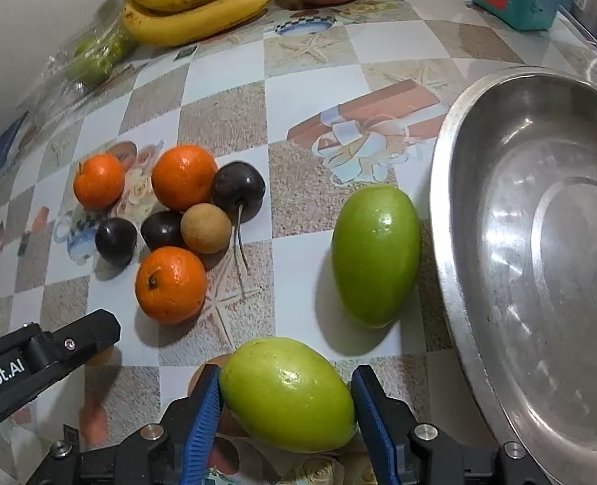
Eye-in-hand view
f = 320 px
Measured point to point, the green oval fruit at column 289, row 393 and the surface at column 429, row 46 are 0.240 m apart.
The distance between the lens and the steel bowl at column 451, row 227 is 0.106 m.
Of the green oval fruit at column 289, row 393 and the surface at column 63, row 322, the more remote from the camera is the surface at column 63, row 322.
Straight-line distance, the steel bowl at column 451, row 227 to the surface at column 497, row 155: 0.073 m.
